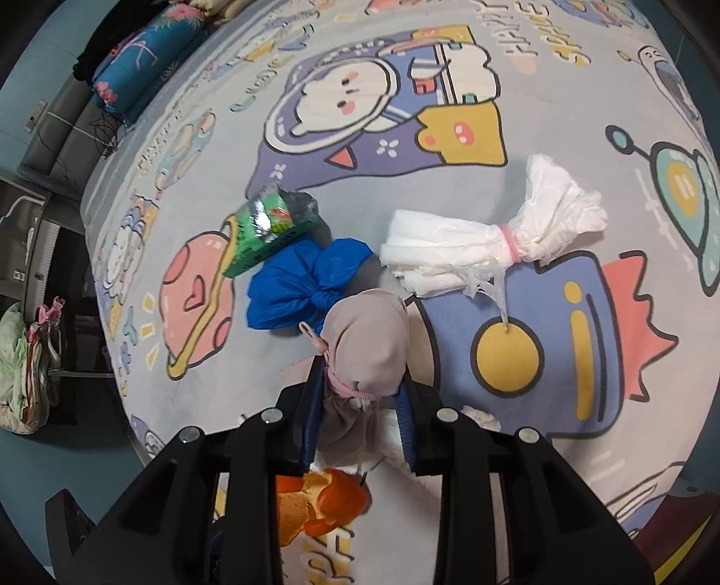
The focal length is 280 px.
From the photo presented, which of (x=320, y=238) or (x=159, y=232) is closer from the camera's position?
(x=320, y=238)

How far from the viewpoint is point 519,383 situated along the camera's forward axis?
0.14 meters

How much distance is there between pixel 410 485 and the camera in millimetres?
142

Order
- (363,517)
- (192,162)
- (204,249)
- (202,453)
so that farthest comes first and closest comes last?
(192,162) → (204,249) → (363,517) → (202,453)

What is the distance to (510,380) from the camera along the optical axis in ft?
0.45

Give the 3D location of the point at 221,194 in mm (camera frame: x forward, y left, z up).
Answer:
(277, 160, 113)

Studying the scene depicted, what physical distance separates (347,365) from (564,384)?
12.9 cm

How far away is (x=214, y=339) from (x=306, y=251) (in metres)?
0.13

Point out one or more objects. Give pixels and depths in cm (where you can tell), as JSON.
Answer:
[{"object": "green snack wrapper", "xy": [266, 225], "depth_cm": 18.2}, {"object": "peel", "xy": [324, 500], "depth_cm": 12.7}, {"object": "beige tied bag", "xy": [365, 333], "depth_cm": 10.3}, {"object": "blue tied bag", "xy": [302, 284], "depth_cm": 17.2}, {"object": "patterned pillow", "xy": [140, 59]}]

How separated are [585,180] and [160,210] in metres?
0.52

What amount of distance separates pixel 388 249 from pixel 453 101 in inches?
6.13

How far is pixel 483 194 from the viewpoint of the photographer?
0.543 feet

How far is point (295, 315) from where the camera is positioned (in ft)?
0.57

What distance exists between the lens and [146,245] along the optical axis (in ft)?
1.11

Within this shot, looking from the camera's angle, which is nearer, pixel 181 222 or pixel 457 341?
pixel 457 341

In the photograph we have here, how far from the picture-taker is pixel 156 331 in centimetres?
27.4

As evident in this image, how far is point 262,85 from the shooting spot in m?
0.31

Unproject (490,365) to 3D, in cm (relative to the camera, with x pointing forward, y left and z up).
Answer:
(14.5, -7.6, -4.2)
